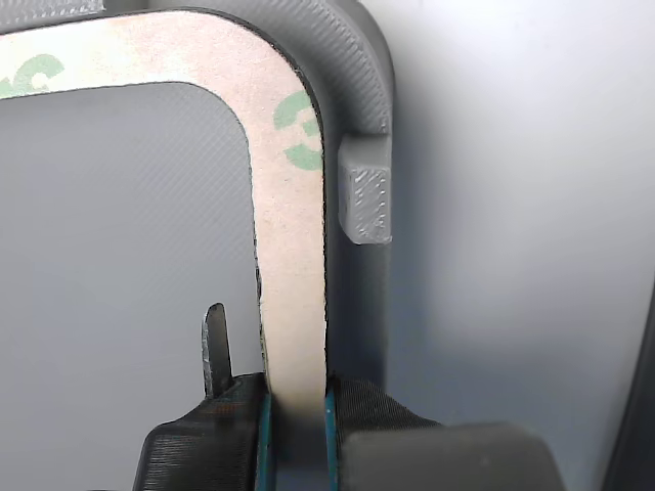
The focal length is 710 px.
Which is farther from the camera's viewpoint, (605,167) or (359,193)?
(605,167)

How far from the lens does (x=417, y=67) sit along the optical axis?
0.165 metres

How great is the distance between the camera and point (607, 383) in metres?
0.199

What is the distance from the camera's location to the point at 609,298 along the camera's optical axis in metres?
0.187

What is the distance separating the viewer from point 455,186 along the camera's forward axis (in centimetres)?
17.7

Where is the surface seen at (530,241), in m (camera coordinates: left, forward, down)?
(-0.051, 0.181, -0.005)

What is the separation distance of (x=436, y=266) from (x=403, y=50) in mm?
58

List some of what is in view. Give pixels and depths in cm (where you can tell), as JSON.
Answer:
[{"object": "holder", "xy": [365, 205], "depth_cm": 11.3}, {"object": "frame strip", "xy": [292, 257]}]

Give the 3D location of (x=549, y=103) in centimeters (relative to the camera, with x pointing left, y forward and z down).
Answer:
(-5.3, 16.6, -4.0)

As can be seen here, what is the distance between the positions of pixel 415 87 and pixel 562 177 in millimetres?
45

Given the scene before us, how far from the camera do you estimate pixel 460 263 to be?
185 millimetres

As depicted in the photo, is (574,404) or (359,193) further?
(574,404)

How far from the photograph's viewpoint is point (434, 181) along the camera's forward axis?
0.176 meters

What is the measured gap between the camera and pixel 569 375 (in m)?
0.198

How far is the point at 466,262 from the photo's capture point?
185 mm

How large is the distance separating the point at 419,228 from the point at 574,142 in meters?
0.047

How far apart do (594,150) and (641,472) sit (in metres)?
0.106

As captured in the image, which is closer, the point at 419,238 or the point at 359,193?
the point at 359,193
